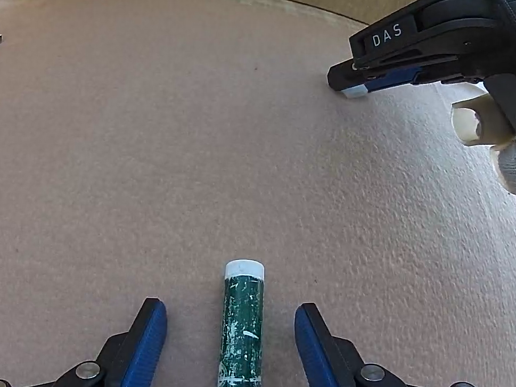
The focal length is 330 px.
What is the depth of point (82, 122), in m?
0.17
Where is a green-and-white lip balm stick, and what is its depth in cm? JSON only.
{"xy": [239, 378], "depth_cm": 10.2}
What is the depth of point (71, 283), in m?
0.12
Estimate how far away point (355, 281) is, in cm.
14.6
